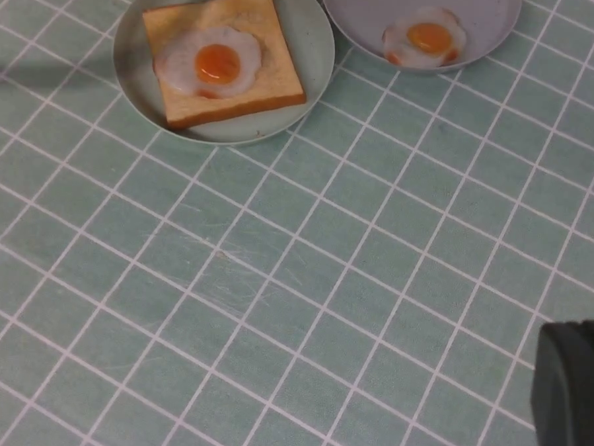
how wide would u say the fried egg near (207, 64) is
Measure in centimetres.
Approximately 9.0 cm.
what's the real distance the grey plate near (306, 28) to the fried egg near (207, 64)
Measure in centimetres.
Approximately 10.2 cm.
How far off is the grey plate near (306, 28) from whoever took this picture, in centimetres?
Approximately 54.7 cm.
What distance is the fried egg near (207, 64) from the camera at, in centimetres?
Approximately 50.5 cm.
